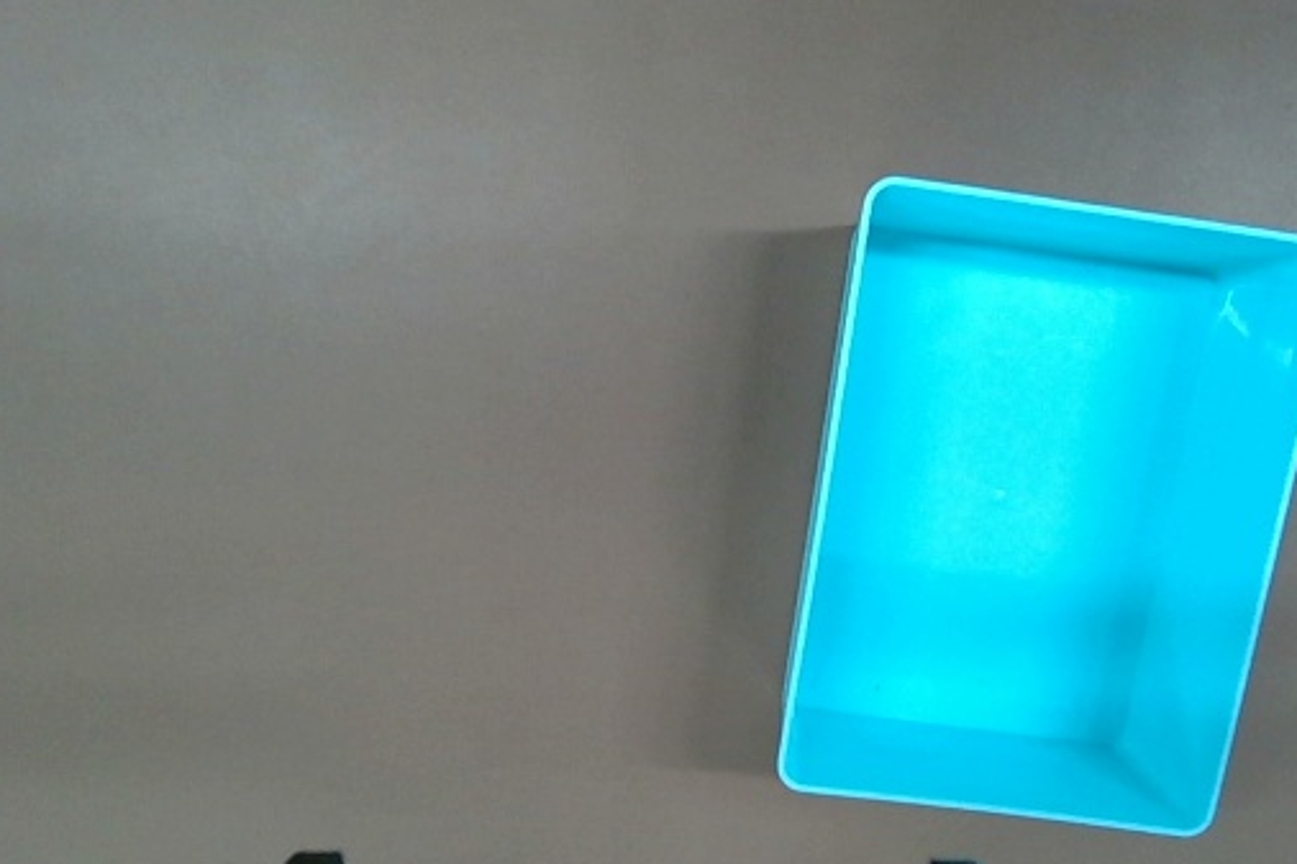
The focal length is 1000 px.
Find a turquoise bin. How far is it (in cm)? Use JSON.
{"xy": [1072, 385], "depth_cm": 60.3}
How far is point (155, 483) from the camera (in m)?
0.608
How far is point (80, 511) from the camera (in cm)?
61.1
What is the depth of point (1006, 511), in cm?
61.6
